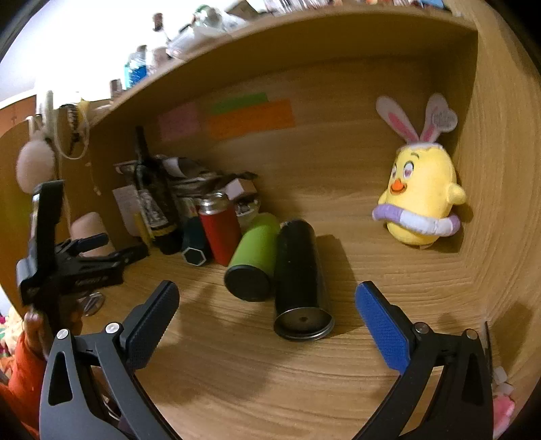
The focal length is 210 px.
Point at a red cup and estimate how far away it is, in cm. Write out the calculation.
Location: (220, 234)
Edges: (205, 234), (238, 223)
Size in the image = √((238 − 205)² + (234 − 223)²) = 35 px
Actual size ≈ 6.0 cm
Depth = focal length × actual size / size in the image = 210 × 6.0 / 35 = 36.0 cm
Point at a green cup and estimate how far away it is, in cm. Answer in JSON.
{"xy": [254, 257], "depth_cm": 27.6}
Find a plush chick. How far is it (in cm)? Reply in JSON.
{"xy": [419, 200], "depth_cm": 24.8}
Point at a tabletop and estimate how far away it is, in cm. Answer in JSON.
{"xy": [271, 389], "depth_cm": 16.1}
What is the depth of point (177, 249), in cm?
45.1
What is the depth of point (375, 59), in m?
0.275
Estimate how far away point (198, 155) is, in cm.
52.4
